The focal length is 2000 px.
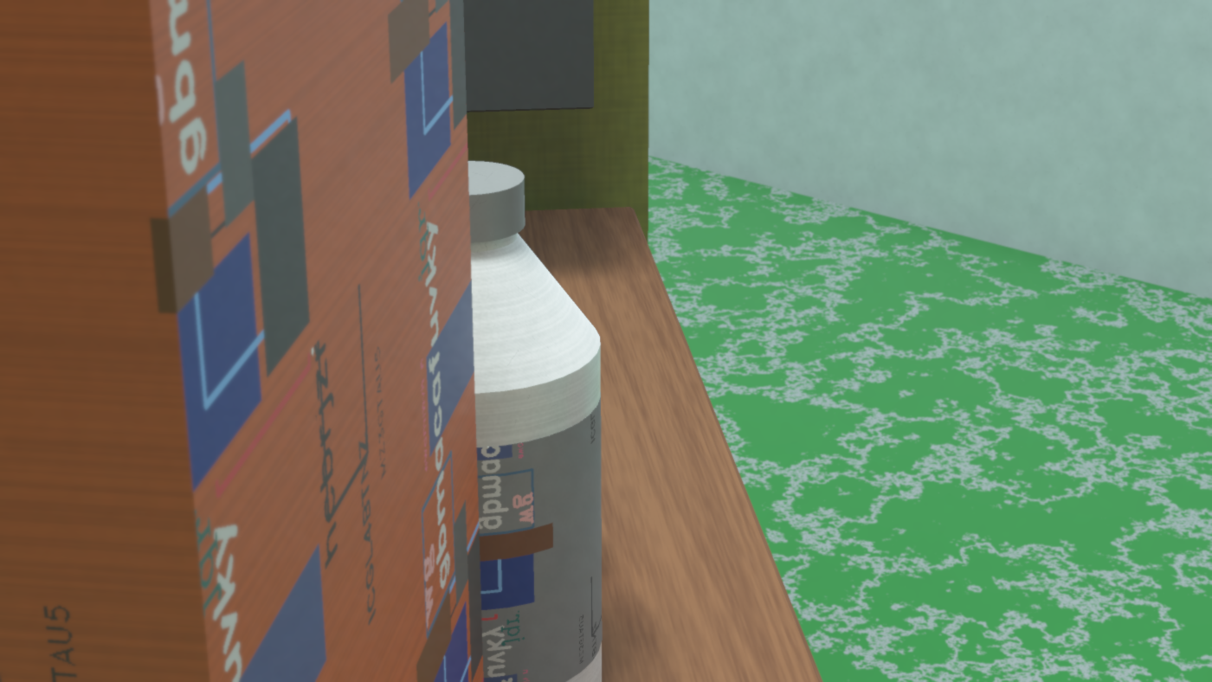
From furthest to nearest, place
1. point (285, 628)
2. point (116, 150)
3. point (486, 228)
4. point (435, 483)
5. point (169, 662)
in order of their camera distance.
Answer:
point (486, 228)
point (435, 483)
point (285, 628)
point (169, 662)
point (116, 150)

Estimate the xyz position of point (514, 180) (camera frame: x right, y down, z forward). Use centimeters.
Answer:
(-2.4, -4.2, 52.2)

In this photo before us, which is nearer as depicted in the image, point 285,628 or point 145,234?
point 145,234

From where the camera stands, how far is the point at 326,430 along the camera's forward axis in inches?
13.97

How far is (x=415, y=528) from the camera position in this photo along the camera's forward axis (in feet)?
1.414

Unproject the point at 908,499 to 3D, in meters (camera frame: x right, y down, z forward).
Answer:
(0.377, 0.198, 2.496)

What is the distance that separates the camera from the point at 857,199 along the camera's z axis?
3.572m

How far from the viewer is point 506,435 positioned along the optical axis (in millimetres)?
516

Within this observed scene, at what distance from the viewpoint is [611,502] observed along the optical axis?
0.690 m

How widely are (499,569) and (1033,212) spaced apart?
2.909 m

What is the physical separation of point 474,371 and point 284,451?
18.3 cm

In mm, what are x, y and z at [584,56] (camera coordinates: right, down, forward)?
(-9, -117, 821)

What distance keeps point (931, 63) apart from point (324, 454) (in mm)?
3128

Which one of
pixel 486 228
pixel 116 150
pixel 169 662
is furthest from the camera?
pixel 486 228

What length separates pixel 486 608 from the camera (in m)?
0.533

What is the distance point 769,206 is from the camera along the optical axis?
3591 millimetres

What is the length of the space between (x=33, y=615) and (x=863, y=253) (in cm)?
310.8

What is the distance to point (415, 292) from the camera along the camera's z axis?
420 mm

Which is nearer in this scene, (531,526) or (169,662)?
(169,662)

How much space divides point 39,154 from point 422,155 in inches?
6.17

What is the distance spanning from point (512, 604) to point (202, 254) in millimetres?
266

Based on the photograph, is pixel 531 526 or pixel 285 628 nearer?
pixel 285 628

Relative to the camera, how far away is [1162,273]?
3.197 meters
